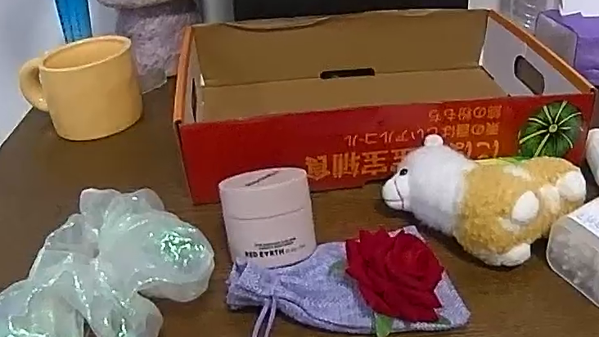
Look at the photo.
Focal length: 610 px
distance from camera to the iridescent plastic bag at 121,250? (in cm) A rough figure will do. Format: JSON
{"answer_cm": 35}
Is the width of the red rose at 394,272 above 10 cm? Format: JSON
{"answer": false}
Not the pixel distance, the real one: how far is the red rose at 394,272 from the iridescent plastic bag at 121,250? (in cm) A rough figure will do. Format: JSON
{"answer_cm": 15}
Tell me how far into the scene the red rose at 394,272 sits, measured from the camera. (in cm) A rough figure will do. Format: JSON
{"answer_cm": 32}
